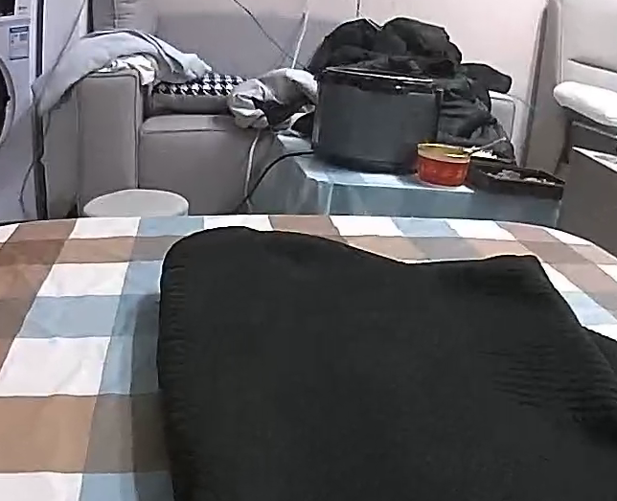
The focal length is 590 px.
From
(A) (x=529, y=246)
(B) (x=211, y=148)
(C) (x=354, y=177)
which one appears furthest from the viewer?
(B) (x=211, y=148)

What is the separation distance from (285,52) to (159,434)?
9.003 feet

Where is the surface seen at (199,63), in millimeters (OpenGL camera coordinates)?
(-416, 732, -2181)

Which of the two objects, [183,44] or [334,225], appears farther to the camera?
[183,44]

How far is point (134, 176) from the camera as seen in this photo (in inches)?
78.91

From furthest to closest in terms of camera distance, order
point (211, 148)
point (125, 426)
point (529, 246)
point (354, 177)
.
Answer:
point (211, 148)
point (354, 177)
point (529, 246)
point (125, 426)

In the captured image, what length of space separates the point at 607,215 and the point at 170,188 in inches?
57.25

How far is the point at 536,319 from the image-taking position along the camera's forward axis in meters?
0.37

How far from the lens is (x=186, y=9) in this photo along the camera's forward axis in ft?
8.58

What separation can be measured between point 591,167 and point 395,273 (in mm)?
934

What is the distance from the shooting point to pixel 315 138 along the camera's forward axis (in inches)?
60.64

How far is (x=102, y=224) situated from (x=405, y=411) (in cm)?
41.9

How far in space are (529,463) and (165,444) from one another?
0.18m

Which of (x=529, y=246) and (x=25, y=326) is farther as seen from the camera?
(x=529, y=246)

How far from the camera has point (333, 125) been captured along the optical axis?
1487mm

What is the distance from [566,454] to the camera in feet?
0.85

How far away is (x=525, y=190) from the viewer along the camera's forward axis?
1408 mm

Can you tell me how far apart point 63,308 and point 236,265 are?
0.13m

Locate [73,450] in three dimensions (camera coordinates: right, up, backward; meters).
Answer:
(-0.119, -0.096, -0.266)

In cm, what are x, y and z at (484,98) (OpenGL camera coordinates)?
(65.0, 58.9, -210.6)

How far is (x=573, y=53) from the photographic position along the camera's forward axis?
3.11 meters

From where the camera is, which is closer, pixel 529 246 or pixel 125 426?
pixel 125 426

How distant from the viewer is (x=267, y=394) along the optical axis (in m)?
0.30
